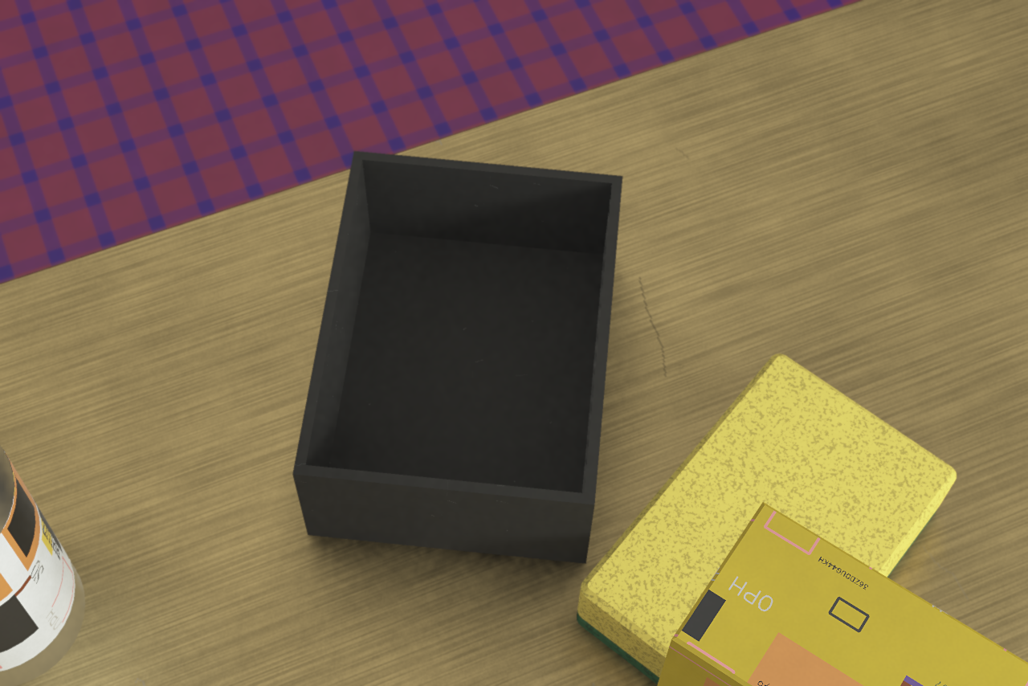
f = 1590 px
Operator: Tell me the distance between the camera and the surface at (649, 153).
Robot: 596 mm
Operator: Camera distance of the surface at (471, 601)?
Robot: 508 mm
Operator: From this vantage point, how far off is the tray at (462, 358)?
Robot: 548 mm
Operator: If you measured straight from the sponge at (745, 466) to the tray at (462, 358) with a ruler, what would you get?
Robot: 108 mm
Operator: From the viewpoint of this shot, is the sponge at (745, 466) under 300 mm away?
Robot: no
